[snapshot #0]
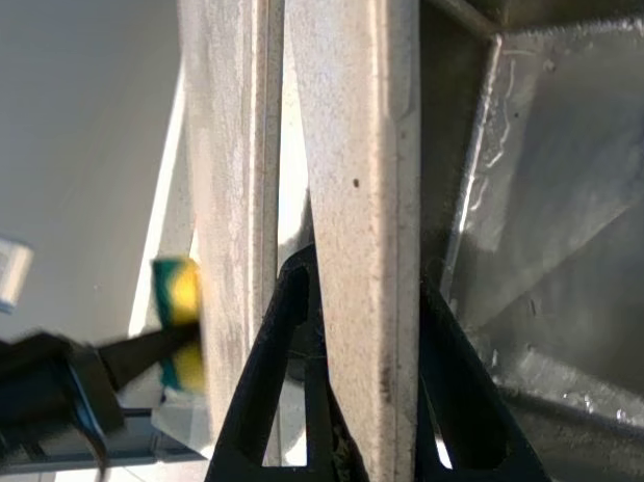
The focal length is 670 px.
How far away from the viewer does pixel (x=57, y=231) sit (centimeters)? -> approx. 64.1cm
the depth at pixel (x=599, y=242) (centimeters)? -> approx. 63.3cm
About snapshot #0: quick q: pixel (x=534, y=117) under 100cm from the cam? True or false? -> true
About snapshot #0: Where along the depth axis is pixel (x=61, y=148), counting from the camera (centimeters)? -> approx. 62.9cm
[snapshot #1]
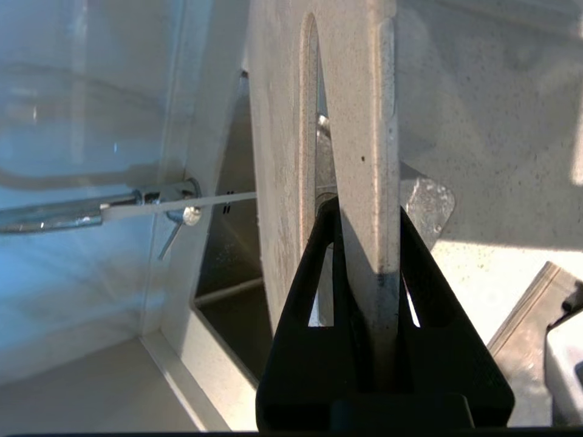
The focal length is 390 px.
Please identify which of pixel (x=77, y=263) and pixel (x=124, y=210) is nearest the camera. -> pixel (x=124, y=210)
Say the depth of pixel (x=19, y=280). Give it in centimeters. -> approx. 73.5cm
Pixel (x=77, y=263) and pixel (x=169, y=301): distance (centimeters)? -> approx. 24.6cm
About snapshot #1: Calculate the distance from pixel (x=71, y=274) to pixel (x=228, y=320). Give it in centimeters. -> approx. 32.4cm
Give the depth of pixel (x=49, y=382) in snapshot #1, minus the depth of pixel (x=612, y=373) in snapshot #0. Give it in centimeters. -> 24.2cm
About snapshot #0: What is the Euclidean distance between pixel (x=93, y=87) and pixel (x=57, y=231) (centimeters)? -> approx. 14.2cm
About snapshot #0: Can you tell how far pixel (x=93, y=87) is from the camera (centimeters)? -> approx. 63.5cm
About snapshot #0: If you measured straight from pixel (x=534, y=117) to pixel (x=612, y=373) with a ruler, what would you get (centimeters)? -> approx. 26.4cm
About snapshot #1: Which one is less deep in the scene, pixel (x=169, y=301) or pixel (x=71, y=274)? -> pixel (x=71, y=274)
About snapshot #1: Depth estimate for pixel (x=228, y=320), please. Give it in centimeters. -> approx. 87.4cm
